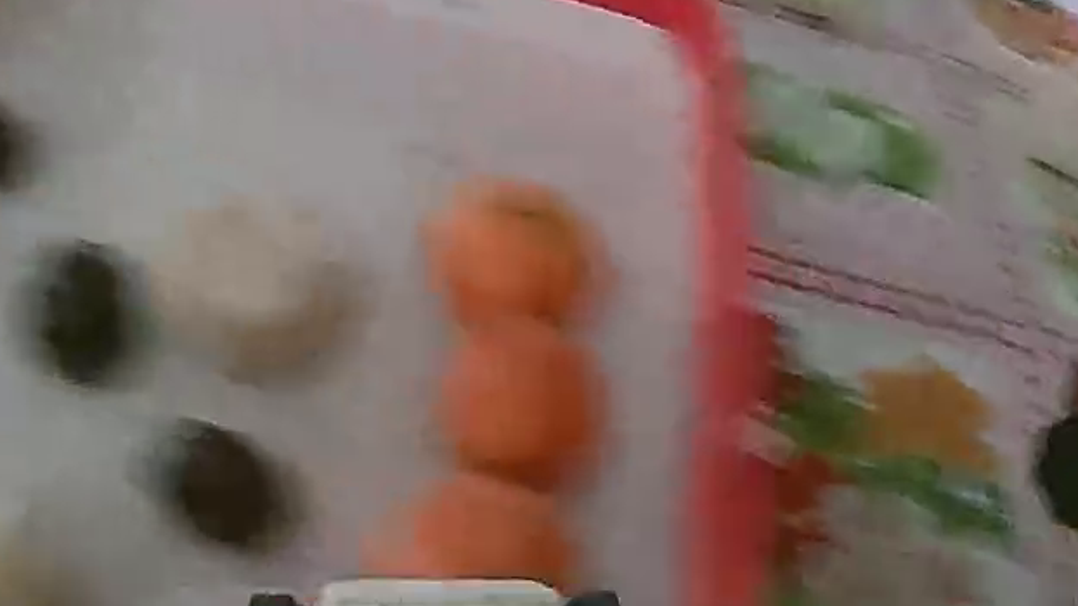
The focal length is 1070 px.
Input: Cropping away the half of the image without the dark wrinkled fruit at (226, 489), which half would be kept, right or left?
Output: left
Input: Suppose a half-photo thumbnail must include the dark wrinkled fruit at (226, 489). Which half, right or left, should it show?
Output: left
